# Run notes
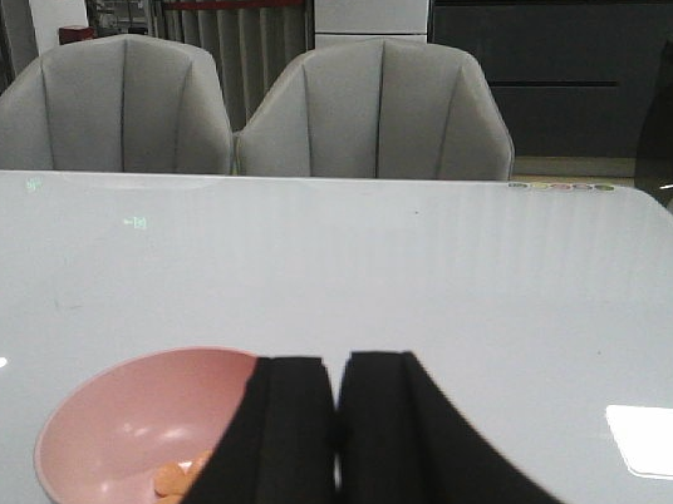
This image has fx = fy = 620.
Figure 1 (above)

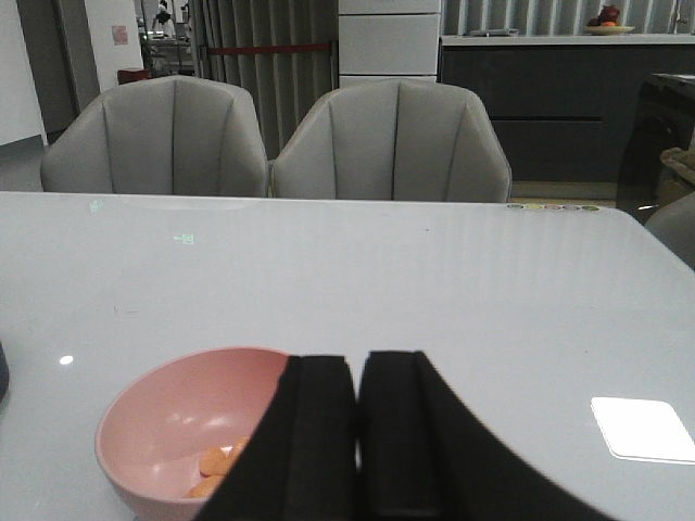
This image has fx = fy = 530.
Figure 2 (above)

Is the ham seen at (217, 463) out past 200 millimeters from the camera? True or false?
true
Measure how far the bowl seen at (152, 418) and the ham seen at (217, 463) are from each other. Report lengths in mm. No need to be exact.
52 millimeters
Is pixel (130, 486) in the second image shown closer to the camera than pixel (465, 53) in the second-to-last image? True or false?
true
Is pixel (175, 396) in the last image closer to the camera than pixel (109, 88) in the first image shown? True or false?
true
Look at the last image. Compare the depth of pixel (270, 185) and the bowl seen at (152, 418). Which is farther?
pixel (270, 185)
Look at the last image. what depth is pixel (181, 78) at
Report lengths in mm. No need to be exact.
1229 millimeters
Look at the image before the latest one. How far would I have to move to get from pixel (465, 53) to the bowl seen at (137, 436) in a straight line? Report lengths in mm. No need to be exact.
952 millimeters
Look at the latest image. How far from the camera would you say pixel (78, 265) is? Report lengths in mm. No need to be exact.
662 millimeters
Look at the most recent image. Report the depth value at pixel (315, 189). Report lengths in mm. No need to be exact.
1129 millimeters
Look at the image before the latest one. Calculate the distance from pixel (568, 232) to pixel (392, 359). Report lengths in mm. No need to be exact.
645 millimeters
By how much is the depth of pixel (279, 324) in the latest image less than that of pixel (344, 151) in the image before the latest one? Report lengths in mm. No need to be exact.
635 millimeters
